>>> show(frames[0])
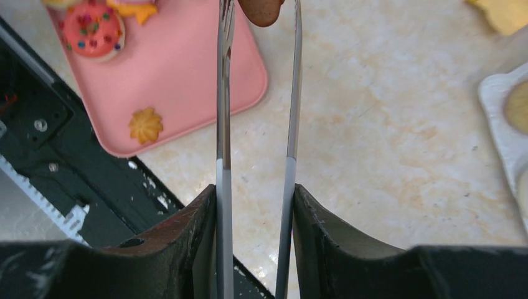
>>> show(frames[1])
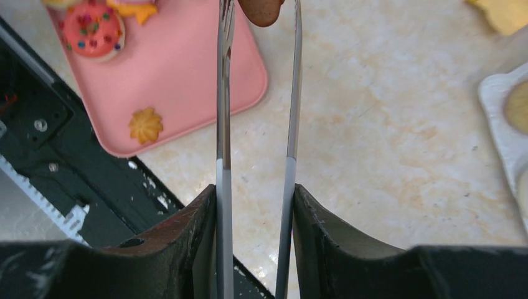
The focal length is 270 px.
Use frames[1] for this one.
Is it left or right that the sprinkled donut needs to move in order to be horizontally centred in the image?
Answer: Right.
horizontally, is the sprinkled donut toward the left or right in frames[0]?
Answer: Left.
